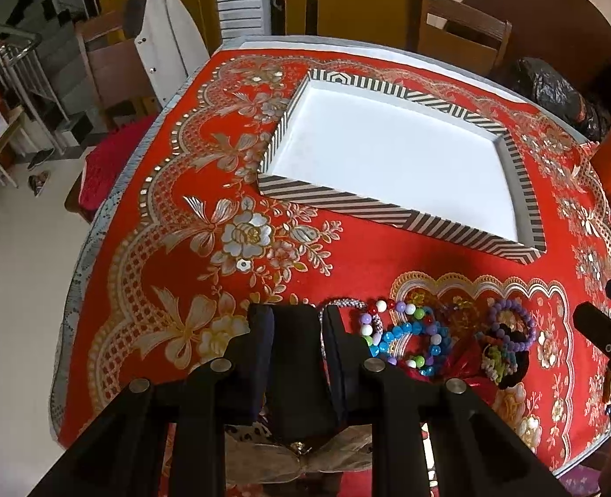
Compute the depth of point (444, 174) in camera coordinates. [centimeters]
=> 29.9 cm
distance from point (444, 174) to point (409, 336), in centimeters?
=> 20.6 cm
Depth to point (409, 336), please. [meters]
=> 0.215 m
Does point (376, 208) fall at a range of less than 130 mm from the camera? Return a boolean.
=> false
